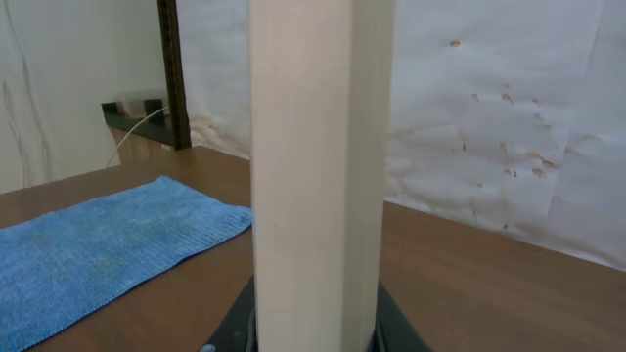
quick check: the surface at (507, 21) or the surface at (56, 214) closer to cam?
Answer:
surface at (507, 21)
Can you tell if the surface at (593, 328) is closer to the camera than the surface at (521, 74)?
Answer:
yes
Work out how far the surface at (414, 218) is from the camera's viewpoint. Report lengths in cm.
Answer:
48.0
